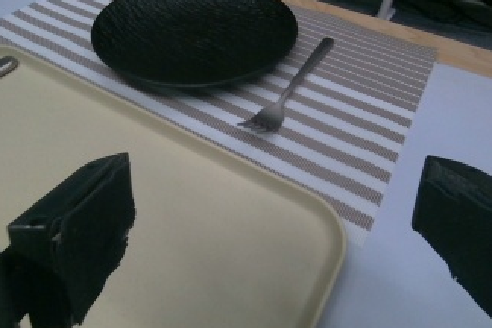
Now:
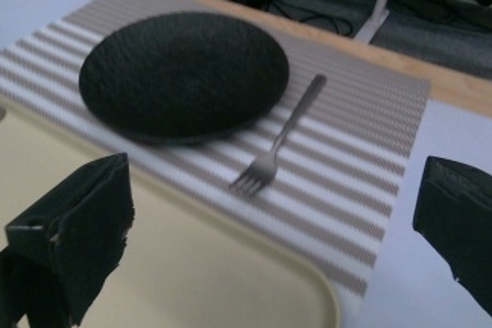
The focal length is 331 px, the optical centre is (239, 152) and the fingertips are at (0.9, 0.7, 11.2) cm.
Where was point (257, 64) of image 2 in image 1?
[265, 26]
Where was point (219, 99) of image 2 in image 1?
[228, 55]
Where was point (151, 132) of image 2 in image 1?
[160, 83]
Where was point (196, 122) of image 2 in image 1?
[205, 74]
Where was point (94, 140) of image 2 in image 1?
[105, 88]
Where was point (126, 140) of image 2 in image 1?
[137, 89]
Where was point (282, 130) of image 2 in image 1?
[289, 85]
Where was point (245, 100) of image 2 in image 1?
[253, 56]
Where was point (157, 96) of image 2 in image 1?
[167, 51]
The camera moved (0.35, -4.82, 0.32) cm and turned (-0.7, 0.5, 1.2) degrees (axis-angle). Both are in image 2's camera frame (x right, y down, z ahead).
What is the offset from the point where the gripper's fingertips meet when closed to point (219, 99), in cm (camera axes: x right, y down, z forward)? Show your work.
In image 1: (228, 55)
Lens distortion: small
Without the rotation = (228, 55) rotated by (0.7, -0.5, -1.2) degrees = (223, 51)
Parallax in y = 51 - 99 = -48 px
Pixels from centre = 51 - 152 = -101 px
Depth = (focal length × move down - pixels from centre × move ahead) / parallax = (331 × (-4.82) - (-101) × 0.32) / (-48) = (-1595.42 - (-32.32)) / (-48) = -1563.1 / (-48) = 32.6 cm
Right of the camera = (x - centre x) × depth / focal length = (219 - 239) × 32.6 / 331 = -2.0 cm
Down from the camera = (y - centre y) × depth / focal length = (99 - 152) × 32.6 / 331 = -5.2 cm
From the fingertips = (right, down, depth) - fingertips = (-2.0, -5.2, 32.6) - (0.9, 0.7, 11.2) = (-2.9, -5.9, 21.4) cm
Between the fingers? no
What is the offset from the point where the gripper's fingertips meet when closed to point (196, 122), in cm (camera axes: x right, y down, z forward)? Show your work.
In image 1: (205, 74)
Lens distortion: small
Without the rotation = (205, 74) rotated by (0.7, -0.5, -1.2) degrees = (200, 70)
Parallax in y = 70 - 122 = -52 px
Pixels from centre = 70 - 152 = -82 px
Depth = (focal length × move down - pixels from centre × move ahead) / parallax = (331 × (-4.82) - (-82) × 0.32) / (-52) = (-1595.42 - (-26.24)) / (-52) = -1569.18 / (-52) = 30.2 cm
Right of the camera = (x - centre x) × depth / focal length = (196 - 239) × 30.2 / 331 = -3.9 cm
Down from the camera = (y - centre y) × depth / focal length = (122 - 152) × 30.2 / 331 = -2.7 cm
From the fingertips = (right, down, depth) - fingertips = (-3.9, -2.7, 30.2) - (0.9, 0.7, 11.2) = (-4.8, -3.4, 19.0) cm
Between the fingers? no
